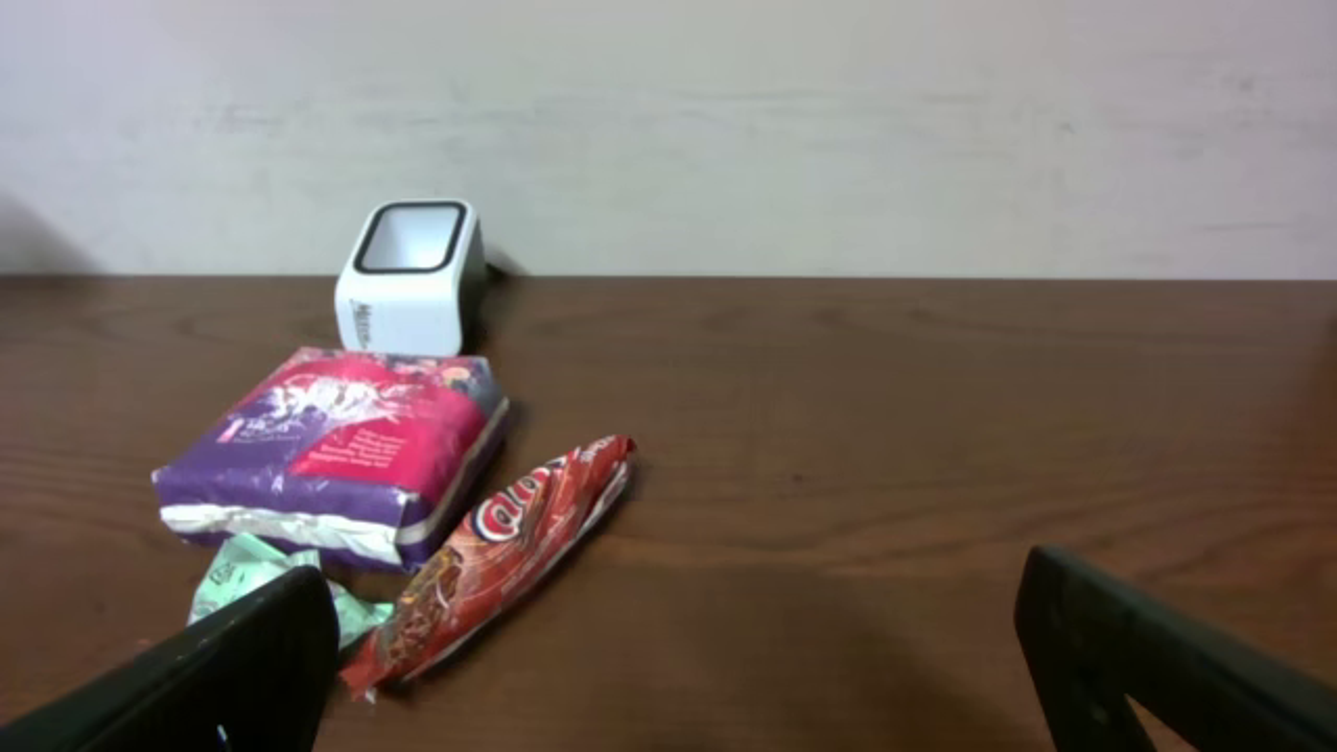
> Width across the red wrapper at (523, 529), please. Give it in inches.
1.5 inches.
> How long is the red wrapper at (523, 529), as best you can tell, in inches?
6.3 inches.
> Can you tell how far the red wrapper at (523, 529) is from the camera, in inches?
11.8 inches.
> Camera distance of the purple-pink pack at (331, 468), in inches?
11.8 inches.
